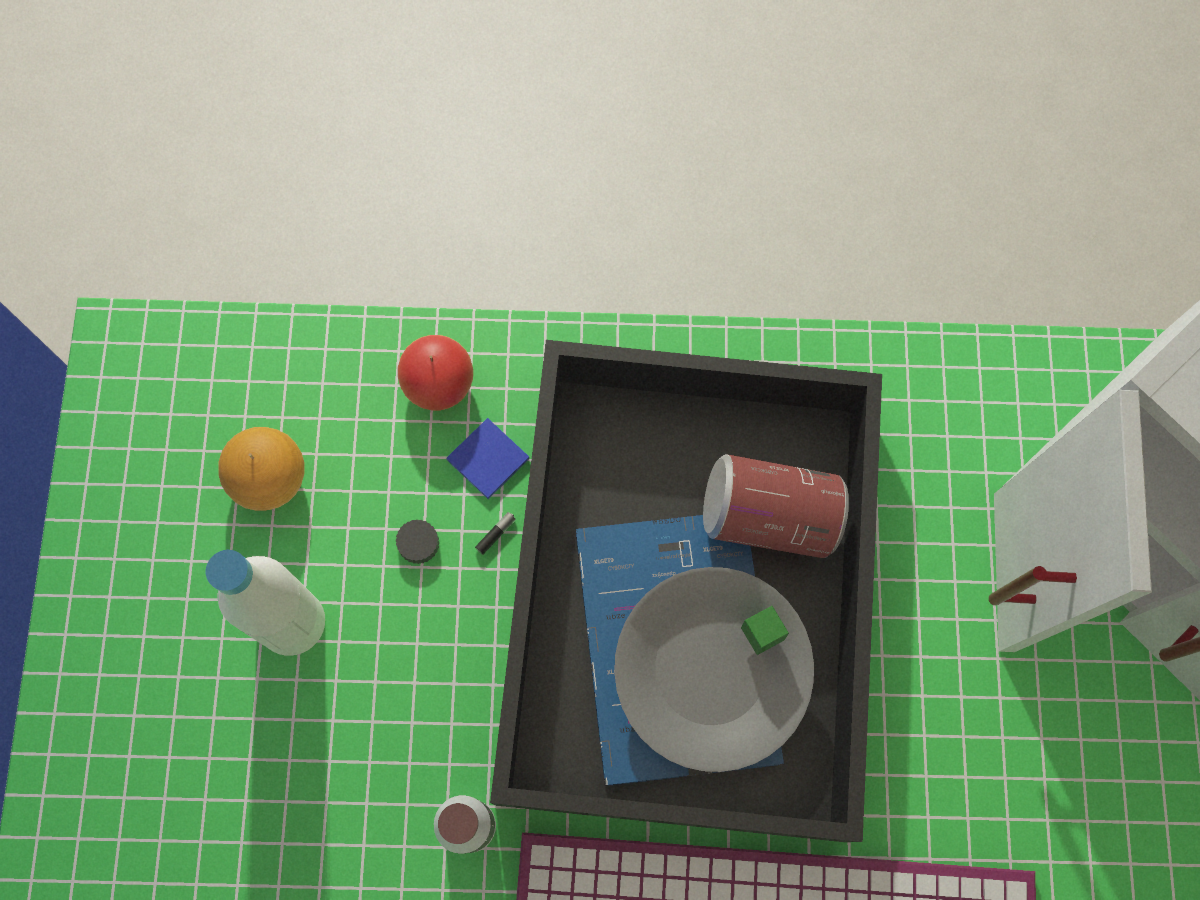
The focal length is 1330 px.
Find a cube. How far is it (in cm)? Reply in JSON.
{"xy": [764, 630], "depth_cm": 110.7}
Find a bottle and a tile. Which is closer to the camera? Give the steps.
Bottle: at (266, 602), depth ≈ 101.5 cm
Tile: at (487, 458), depth ≈ 121.7 cm
Depths: 101.5 < 121.7
Closer to the camera: bottle
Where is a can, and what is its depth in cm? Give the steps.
Position in the image: (775, 506)
Edges: (705, 493), (846, 520)
Span in the image = sqrt((846 - 705)^2 + (520 - 493)^2) = 144 px
True span ≈ 12.2 cm
Distance from the camera = focal length * true span / span in the image = 1330 * 12.2 / 144 = 112.7 cm
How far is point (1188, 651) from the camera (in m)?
1.044
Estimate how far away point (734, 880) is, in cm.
111.0
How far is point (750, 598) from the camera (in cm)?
114.0
